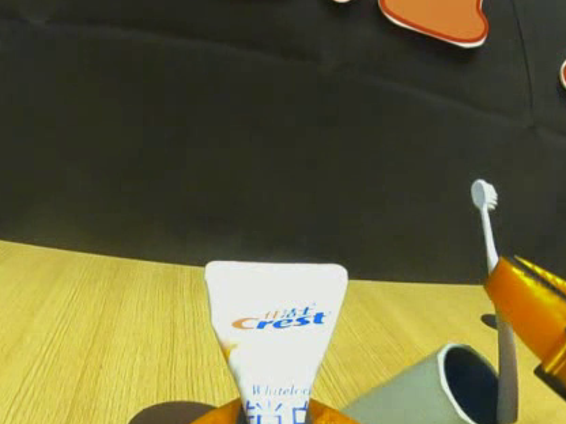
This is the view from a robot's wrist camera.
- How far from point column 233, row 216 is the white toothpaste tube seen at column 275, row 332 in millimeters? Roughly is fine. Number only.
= 444
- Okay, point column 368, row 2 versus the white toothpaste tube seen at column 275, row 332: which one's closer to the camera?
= white toothpaste tube seen at column 275, row 332
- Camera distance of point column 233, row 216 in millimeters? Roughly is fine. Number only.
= 559
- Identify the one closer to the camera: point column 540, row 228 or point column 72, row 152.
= point column 72, row 152
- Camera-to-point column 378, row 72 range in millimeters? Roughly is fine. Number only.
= 495
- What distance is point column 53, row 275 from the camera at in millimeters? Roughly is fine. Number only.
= 530
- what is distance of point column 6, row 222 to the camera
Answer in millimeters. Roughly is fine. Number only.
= 492
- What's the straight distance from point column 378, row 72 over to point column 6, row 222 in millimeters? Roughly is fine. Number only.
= 524
